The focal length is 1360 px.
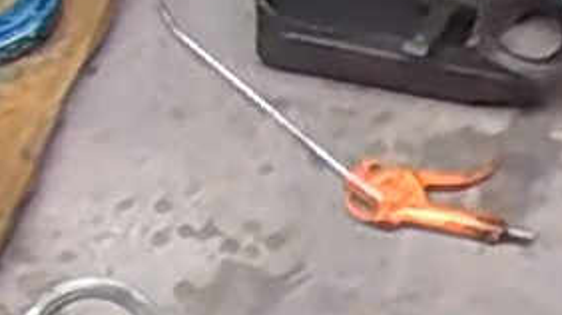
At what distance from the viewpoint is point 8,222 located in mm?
1133

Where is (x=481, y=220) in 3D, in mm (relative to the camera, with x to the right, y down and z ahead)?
(169, 53, 1163)

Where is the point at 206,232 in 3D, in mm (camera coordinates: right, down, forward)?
(-63, 63, 1148)

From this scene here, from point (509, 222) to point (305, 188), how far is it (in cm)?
17.4

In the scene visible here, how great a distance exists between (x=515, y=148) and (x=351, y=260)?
0.610 ft

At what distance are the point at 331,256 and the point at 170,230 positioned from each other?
0.138 m

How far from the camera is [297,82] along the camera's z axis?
4.047 ft

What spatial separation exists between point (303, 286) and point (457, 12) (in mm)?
287

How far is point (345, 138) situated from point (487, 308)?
19.6 centimetres

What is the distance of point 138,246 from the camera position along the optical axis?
3.747 ft

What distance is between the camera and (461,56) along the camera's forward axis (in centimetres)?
115.9

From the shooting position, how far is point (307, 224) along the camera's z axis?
3.775 ft

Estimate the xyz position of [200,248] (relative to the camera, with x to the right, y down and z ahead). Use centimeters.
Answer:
(-6.7, 7.6, 113.6)

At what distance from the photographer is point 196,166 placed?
1.185m

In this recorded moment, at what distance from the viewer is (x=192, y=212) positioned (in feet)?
3.801

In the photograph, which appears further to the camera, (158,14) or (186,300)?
(158,14)

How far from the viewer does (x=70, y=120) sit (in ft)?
4.012

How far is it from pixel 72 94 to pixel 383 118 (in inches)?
11.11

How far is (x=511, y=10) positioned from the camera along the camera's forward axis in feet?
4.068
